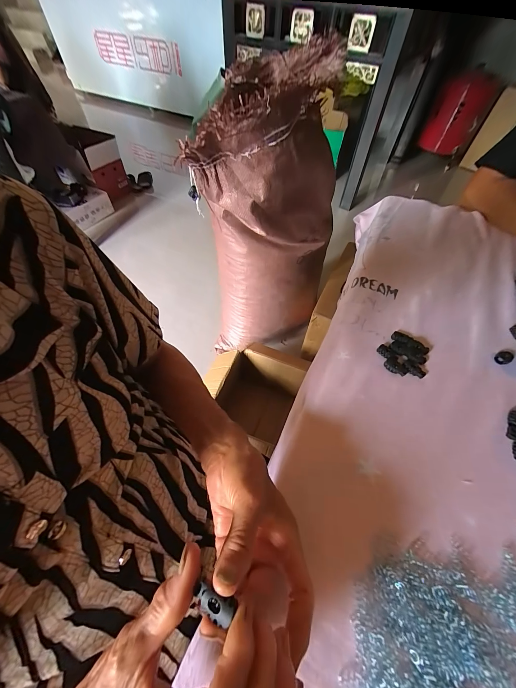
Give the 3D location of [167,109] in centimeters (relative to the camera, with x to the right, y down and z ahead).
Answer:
(-66.6, -173.5, 188.8)

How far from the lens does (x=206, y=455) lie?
25.6 centimetres

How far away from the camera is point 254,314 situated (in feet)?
2.62

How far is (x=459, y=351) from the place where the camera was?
0.37 m

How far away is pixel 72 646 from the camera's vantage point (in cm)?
21.3

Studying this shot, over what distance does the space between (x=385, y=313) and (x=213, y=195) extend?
1.258 ft

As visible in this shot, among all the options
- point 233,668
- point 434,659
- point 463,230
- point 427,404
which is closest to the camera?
point 233,668

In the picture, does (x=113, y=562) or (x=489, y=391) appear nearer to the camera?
(x=113, y=562)

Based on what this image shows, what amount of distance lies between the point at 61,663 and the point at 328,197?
800mm

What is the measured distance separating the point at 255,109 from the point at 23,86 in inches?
52.22

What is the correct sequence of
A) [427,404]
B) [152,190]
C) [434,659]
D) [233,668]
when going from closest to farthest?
[233,668]
[434,659]
[427,404]
[152,190]

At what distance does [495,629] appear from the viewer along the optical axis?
205 mm

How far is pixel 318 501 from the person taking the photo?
26.8cm

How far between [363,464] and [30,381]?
308 mm

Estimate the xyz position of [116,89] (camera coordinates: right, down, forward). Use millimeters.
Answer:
(-1029, -1855, 1862)

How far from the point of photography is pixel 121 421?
0.26 m

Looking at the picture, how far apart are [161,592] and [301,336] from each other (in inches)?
39.14

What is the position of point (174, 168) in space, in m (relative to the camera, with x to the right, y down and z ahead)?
(-0.718, -1.506, 2.194)

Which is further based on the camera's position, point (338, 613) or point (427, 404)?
point (427, 404)

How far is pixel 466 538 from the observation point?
241 millimetres

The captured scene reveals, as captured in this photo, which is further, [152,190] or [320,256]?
[152,190]

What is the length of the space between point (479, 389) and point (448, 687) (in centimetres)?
28.7

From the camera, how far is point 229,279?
72.1 centimetres
